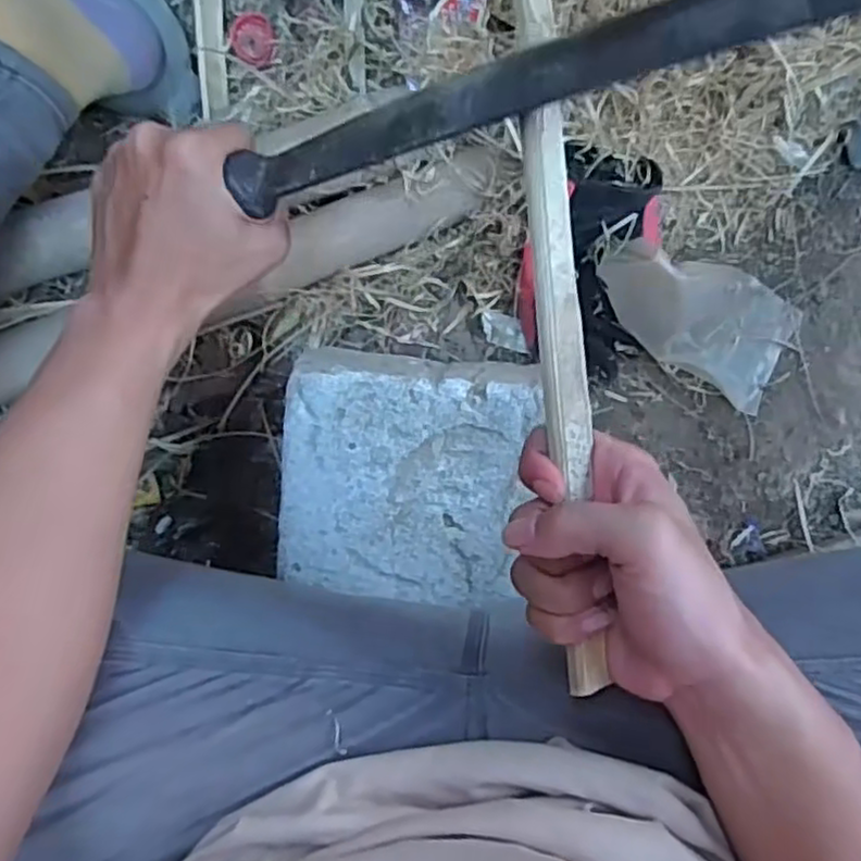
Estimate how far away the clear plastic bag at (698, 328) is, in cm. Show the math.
Edge pixels: (601, 258), (777, 363)
True size ≈ 15.5 cm
Apparent size = sqrt((777 - 601)^2 + (363 - 258)^2) = 205 px
Focal length ≈ 750 px
Distance = focal length * true size / apparent size = 750 * 15.5 / 205 = 56.7 cm
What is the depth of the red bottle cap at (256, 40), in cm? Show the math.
Edge pixels: (253, 12), (253, 68)
True size ≈ 4.2 cm
Apparent size = 68 - 12 = 56 px
Distance = focal length * true size / apparent size = 750 * 4.2 / 56 = 56.2 cm
